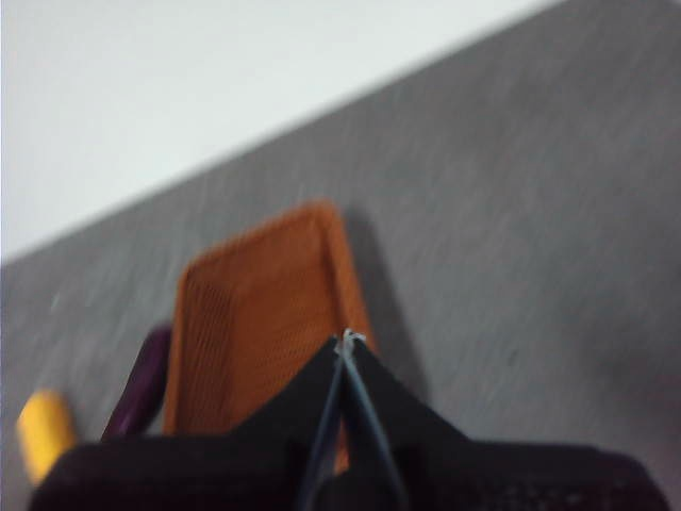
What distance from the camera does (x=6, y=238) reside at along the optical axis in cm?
82.2

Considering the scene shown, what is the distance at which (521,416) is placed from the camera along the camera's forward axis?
35.1cm

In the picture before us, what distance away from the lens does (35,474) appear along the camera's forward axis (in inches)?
19.71

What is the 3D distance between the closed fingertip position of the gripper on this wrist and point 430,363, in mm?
287

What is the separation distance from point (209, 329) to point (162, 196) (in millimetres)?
378

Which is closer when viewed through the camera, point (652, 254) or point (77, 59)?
point (652, 254)

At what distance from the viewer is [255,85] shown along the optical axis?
0.704 meters

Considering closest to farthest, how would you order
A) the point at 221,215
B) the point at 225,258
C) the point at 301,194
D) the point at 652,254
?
the point at 652,254 < the point at 225,258 < the point at 301,194 < the point at 221,215

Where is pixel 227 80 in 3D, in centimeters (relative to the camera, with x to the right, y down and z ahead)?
(-17.5, -25.0, 69.2)

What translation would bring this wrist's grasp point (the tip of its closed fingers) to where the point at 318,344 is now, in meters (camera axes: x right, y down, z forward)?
(-0.028, 0.058, 0.312)

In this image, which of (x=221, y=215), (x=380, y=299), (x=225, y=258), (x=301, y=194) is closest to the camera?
(x=380, y=299)

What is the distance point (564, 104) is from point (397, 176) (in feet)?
0.645

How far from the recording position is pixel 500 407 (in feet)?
1.183

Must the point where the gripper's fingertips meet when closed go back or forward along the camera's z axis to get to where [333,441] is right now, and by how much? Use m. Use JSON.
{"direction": "back", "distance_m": 0.028}

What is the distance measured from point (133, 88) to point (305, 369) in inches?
27.49

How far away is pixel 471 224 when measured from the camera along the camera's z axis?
480 mm

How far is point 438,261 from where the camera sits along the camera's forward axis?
0.468 m

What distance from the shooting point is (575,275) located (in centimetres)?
40.2

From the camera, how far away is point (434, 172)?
546mm

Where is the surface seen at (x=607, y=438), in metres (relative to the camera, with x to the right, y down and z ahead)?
(0.172, 0.123, 0.322)

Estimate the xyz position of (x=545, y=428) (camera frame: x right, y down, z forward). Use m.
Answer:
(0.138, 0.123, 0.340)

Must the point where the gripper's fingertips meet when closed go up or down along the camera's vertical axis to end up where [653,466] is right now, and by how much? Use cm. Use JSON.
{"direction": "down", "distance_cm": 10.8}

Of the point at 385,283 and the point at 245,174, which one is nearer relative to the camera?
the point at 385,283

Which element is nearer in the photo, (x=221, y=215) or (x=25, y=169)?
(x=221, y=215)

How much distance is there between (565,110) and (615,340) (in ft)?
0.914

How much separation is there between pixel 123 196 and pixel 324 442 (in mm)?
815

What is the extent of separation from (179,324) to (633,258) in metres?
0.399
